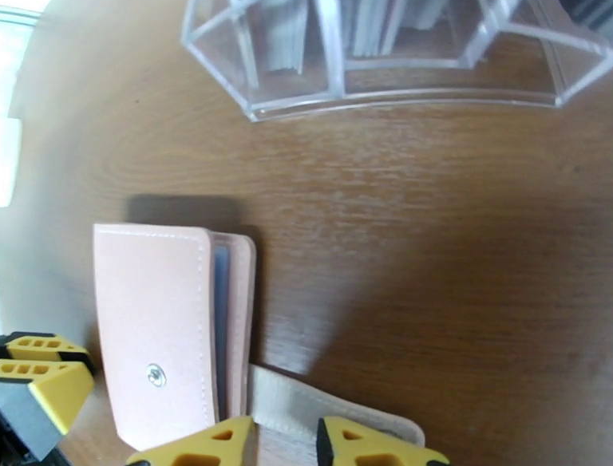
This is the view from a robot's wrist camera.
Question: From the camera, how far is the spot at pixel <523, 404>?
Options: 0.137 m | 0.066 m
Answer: 0.066 m

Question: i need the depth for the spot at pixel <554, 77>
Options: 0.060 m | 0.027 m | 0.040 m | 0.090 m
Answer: 0.060 m

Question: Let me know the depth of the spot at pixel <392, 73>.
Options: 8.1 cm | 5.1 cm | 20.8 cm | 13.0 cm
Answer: 8.1 cm

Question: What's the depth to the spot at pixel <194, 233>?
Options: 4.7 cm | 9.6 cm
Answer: 9.6 cm

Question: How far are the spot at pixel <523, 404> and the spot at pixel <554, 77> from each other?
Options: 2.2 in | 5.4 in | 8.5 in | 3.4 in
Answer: 3.4 in

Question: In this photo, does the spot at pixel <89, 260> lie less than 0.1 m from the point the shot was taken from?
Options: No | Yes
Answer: No

